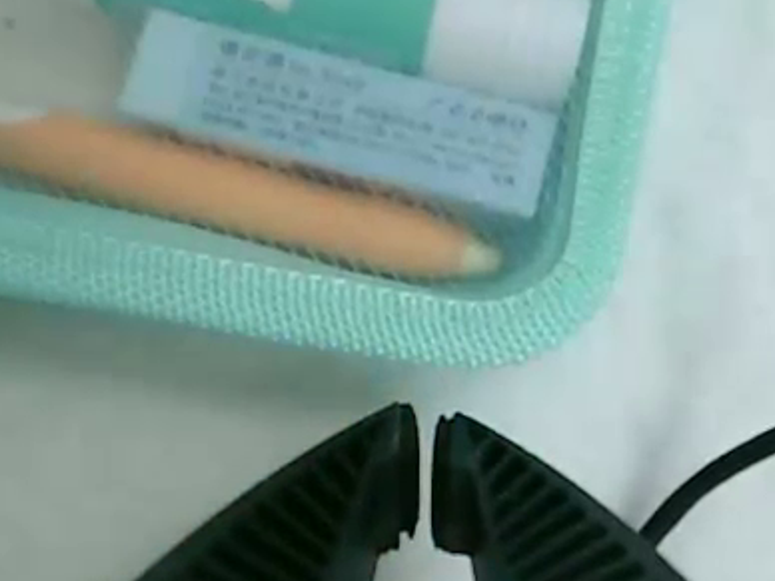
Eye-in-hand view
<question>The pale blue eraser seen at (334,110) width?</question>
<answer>2.1 centimeters.</answer>
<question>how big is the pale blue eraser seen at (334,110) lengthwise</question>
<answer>7.5 centimeters.</answer>
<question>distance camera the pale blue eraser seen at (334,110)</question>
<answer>16.1 centimeters.</answer>
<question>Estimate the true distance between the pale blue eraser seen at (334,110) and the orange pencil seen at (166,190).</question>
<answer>3.2 centimeters.</answer>
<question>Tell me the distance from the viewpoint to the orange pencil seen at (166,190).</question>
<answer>15.4 centimeters.</answer>
